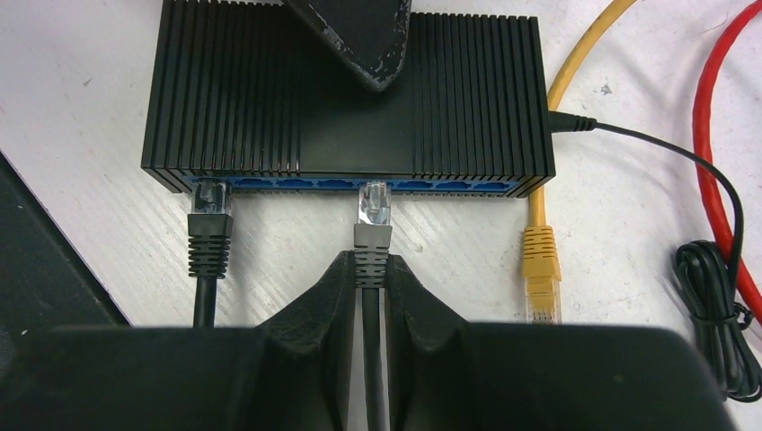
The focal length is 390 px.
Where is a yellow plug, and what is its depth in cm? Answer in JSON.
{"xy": [541, 269], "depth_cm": 15.0}
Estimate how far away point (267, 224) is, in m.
0.157
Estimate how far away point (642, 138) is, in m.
0.168
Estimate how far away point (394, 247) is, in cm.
16.0
